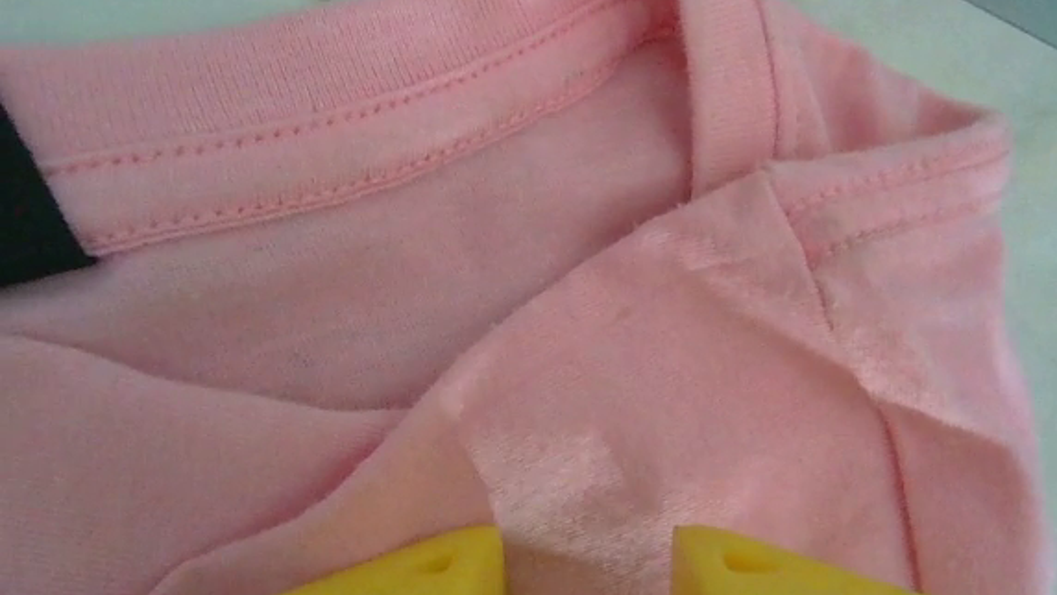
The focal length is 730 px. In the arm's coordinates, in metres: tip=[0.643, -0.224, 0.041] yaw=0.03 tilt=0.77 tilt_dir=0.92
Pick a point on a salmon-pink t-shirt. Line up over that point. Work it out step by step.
Salmon-pink t-shirt: pixel (610, 361)
Spot straight below the gripper: (580, 560)
Offset right in the image ≈ 0.005 m
Offset up in the image ≈ 0.026 m
Image right, in the arm's axes = (cos(yaw), sin(yaw)) = (cos(0.03), sin(0.03)) = (1.000, 0.030)
Image up, in the arm's axes = (-sin(yaw), cos(yaw)) = (-0.030, 1.000)
Move = offset right × image right + offset up × image up = 0.005 × (1.000, 0.030) + 0.026 × (-0.030, 1.000) = (0.004, 0.026) m
Target = tip + move = (0.643, -0.224) + (0.004, 0.026) = (0.647, -0.198) m
Distance to move = √(0.004² + 0.026²) = 0.026 m
Lined up to begin with (within 0.02 m)? 0.026 ≥ 0.02, so no
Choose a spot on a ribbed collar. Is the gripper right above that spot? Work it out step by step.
Ribbed collar: pixel (370, 102)
Spot straight below the gripper: (580, 560)
Offset right in the image ≈ -0.027 m
Offset up in the image ≈ 0.057 m
Image right, in the arm's axes = (cos(yaw), sin(yaw)) = (cos(0.03), sin(0.03)) = (1.000, 0.030)
Image up, in the arm's axes = (-sin(yaw), cos(yaw)) = (-0.030, 1.000)
Move = offset right × image right + offset up × image up = -0.027 × (1.000, 0.030) + 0.057 × (-0.030, 1.000) = (-0.029, 0.056) m
Target = tip + move = (0.643, -0.224) + (-0.029, 0.056) = (0.614, -0.168) m
Distance to move = √((-0.029)² + 0.056²) = 0.063 m
Lined up (within 0.02 m)? 0.063 ≥ 0.02, so no
